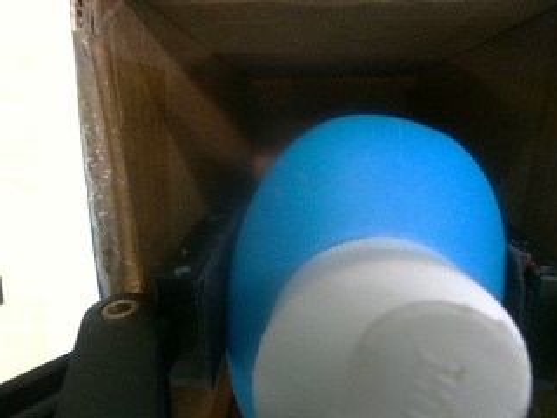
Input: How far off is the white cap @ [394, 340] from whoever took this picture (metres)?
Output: 0.046 m
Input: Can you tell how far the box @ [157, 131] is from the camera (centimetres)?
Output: 7.5 cm
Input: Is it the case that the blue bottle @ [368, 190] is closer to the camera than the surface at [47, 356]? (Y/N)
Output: Y
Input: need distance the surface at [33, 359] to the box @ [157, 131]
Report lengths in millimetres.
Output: 277 mm
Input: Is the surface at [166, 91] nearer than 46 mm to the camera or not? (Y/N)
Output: N
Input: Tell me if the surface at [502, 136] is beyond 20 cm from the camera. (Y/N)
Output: N
